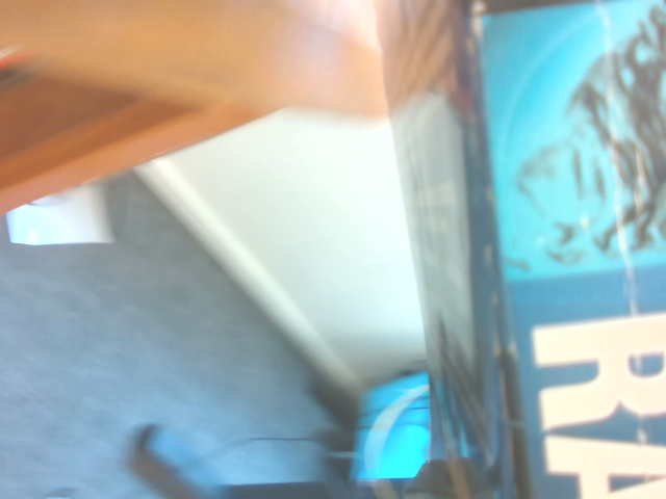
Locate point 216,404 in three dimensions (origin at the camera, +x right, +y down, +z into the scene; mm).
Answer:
(-296, 407, 1590)

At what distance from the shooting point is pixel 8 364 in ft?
3.842

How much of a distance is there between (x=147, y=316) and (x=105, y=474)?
345mm

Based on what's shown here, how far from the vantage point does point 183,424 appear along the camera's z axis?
1.488m

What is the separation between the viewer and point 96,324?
4.402ft

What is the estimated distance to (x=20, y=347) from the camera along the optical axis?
1195mm

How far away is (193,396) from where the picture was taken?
153.0cm

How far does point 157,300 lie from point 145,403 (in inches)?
9.29

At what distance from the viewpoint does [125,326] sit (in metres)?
1.402

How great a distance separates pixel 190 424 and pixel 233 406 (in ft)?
0.502

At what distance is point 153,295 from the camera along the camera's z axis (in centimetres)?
148.4

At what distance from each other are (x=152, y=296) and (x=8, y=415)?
1.346 ft

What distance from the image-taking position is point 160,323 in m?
1.489

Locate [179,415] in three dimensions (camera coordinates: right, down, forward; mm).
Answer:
(-364, 404, 1485)

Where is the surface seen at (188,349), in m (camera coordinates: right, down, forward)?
(-0.356, 0.261, 1.545)

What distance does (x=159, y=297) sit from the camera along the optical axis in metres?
1.501

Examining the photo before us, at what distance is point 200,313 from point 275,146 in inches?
20.56

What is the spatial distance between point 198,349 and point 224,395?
0.144m
